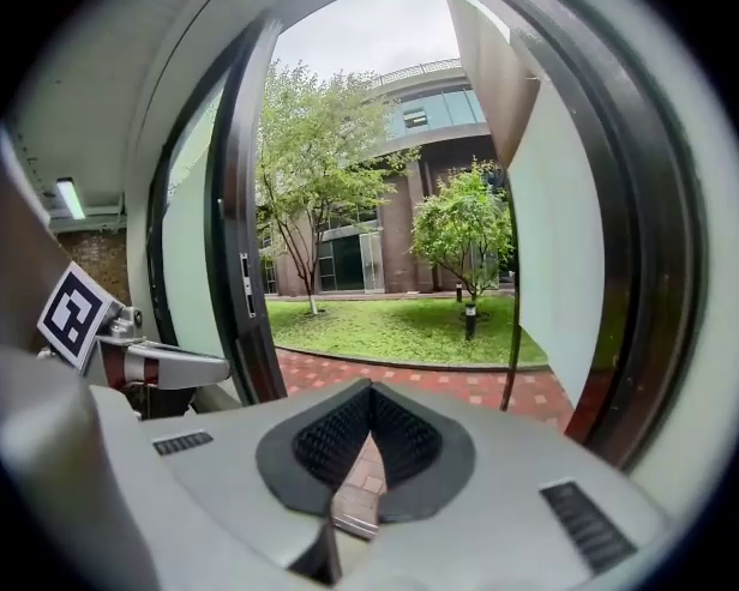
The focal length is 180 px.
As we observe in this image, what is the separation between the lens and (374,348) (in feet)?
8.117

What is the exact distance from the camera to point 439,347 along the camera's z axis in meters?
2.243

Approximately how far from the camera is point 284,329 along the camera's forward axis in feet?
11.953

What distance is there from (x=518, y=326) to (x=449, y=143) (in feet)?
23.290

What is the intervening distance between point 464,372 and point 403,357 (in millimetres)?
731

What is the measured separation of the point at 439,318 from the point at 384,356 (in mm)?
1678

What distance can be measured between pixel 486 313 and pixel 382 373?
8.567ft

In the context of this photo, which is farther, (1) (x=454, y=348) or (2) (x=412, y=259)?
(2) (x=412, y=259)

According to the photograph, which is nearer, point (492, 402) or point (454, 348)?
point (492, 402)

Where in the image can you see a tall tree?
[311,167]

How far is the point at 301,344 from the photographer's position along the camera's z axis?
2823 mm

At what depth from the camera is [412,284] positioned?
21.664 feet

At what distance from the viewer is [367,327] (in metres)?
3.354

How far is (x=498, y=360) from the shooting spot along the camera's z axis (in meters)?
1.676

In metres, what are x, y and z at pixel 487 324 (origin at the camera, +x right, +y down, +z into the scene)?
(1.968, 0.488, 2.682)

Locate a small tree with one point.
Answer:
[467, 227]

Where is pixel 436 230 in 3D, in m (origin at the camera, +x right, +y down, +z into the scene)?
(1.192, -1.155, 3.001)

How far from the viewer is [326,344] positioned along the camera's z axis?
2772mm

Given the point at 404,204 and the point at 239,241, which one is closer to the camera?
the point at 239,241
